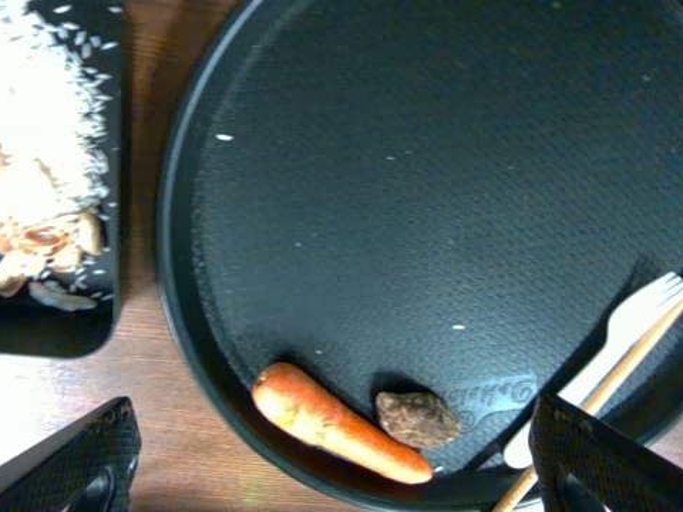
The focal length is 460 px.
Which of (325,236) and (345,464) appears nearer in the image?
(325,236)

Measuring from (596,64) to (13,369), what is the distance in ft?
1.236

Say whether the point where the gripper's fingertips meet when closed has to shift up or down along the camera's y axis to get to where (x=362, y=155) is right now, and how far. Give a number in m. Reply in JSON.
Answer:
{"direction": "up", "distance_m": 0.089}

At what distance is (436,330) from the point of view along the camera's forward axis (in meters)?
0.287

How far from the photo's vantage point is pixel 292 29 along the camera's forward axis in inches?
9.16

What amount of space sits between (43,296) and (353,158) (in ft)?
0.620

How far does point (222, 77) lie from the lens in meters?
0.229

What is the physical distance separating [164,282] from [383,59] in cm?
16.4

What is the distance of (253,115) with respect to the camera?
9.53 inches

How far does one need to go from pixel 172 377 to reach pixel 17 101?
170mm

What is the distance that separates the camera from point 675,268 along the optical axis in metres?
0.292

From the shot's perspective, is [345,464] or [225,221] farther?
[345,464]

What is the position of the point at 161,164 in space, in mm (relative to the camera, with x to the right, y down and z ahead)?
(-89, -45, 227)

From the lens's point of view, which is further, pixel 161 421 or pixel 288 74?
pixel 161 421

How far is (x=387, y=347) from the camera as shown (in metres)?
0.286

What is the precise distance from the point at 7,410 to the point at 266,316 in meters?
0.168

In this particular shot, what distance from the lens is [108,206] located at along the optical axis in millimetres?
249

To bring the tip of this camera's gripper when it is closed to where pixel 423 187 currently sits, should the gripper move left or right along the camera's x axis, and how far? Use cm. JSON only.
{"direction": "right", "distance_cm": 4.8}

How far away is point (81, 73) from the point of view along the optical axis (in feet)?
0.752

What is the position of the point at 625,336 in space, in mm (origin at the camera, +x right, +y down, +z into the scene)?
(184, 52, 298)

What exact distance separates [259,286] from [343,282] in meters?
0.049

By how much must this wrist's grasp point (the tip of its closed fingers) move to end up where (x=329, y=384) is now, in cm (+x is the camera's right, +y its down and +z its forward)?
(-0.6, 4.7, 19.4)

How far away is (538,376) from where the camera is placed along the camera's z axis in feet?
0.994

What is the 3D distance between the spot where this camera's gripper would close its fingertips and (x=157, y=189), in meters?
0.176

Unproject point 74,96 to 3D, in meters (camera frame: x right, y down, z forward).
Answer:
(-0.134, -0.081, 0.230)
